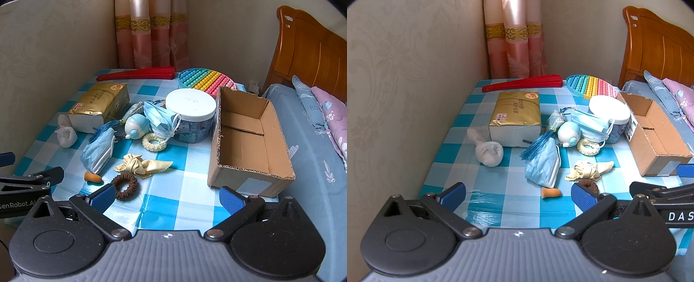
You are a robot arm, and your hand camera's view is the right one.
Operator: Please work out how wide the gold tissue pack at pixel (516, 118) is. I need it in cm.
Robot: Roughly 9.4 cm.
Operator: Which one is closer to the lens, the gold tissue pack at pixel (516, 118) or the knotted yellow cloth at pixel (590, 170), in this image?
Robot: It's the knotted yellow cloth.
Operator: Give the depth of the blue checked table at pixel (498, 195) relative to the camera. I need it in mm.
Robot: Somewhere near 253 mm.
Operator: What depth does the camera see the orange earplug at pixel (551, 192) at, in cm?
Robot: 23.9 cm from the camera.
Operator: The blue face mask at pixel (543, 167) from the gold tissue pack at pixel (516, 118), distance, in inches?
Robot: Close to 4.1 in.
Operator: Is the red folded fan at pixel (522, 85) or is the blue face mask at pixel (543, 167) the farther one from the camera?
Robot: My answer is the red folded fan.
